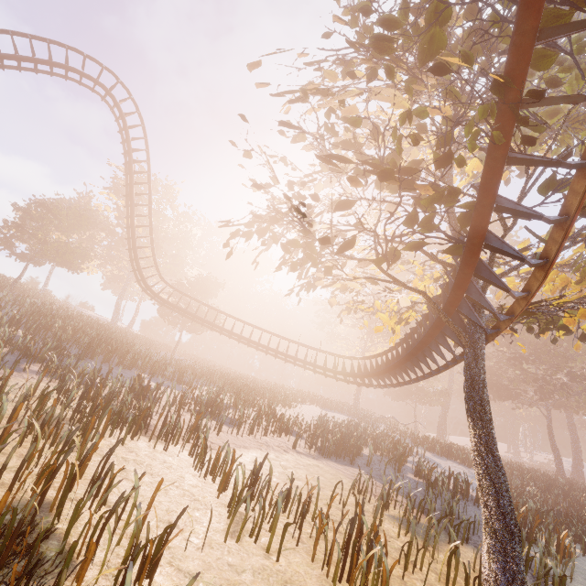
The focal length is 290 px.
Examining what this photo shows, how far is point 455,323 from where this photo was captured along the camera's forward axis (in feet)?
30.9

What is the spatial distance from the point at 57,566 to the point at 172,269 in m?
44.1

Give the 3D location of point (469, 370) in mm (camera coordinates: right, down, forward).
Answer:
(4845, 2127, 8055)

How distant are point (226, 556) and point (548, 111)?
1564cm

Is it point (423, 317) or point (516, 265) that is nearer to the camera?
point (516, 265)

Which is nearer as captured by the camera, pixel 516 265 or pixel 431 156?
pixel 516 265

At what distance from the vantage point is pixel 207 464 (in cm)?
897

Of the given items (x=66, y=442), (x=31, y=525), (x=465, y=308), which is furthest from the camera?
(x=465, y=308)

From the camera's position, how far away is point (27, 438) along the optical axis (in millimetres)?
7168

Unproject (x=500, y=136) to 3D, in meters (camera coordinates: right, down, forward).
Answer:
(3.28, -2.47, 4.63)

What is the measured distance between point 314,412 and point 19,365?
81.1 feet

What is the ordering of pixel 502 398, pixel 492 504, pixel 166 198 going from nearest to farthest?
pixel 492 504
pixel 502 398
pixel 166 198

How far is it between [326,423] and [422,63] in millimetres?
17994

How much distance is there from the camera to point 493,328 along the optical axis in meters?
8.51

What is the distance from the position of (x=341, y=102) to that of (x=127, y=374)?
712 inches

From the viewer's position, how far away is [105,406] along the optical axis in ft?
30.5

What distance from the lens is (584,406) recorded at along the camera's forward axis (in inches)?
1610

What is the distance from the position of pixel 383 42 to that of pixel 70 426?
11.9 meters

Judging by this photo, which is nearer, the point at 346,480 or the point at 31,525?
the point at 31,525

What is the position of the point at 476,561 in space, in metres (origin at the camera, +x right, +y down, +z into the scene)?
(5.20, 7.62, 8.30)

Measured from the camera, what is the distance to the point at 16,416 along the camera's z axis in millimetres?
6160

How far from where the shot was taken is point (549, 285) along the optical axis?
43.6ft

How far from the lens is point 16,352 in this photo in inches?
542
